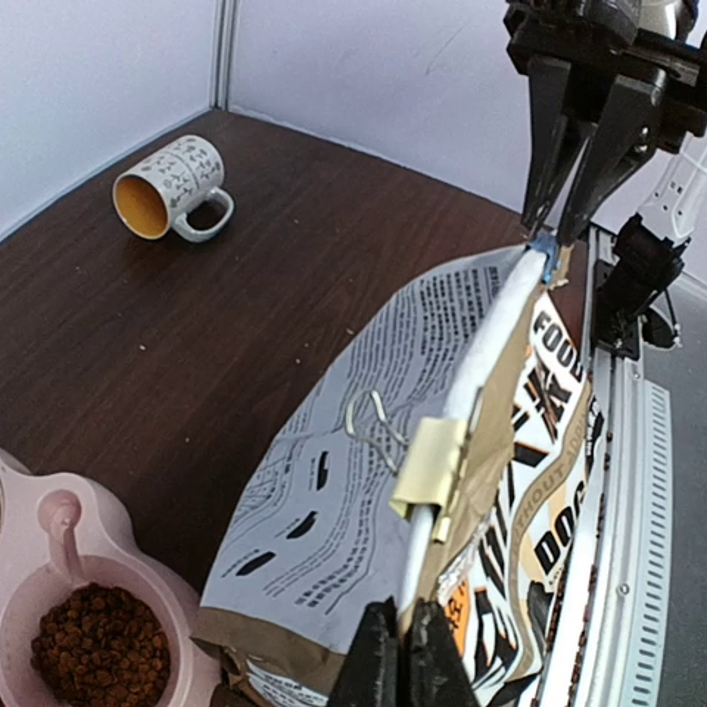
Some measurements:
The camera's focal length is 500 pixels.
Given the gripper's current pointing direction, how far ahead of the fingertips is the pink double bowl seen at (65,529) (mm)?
Roughly 134 mm.
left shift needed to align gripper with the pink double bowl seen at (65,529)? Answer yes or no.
Yes.
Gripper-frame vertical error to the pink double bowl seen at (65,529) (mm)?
Down: 120 mm.
